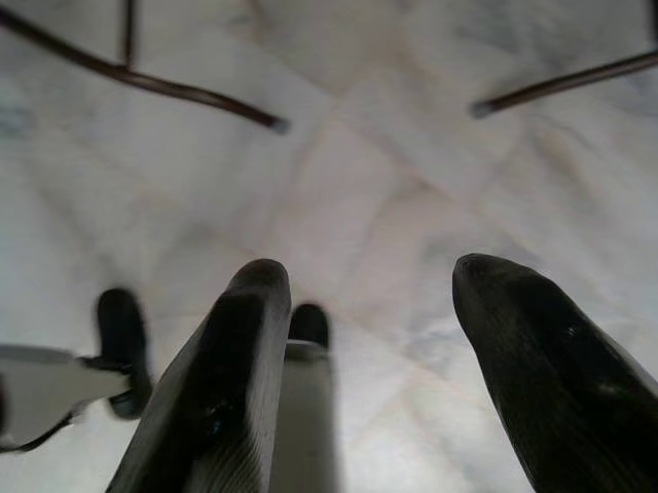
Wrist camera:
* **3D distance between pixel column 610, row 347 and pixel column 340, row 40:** 795 mm.
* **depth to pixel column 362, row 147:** 681 mm.
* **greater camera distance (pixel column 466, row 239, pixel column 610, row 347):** Pixel column 466, row 239.
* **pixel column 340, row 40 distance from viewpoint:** 763 mm.
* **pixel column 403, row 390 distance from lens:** 648 mm.
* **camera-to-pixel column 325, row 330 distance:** 649 mm.
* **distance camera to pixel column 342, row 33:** 771 mm.
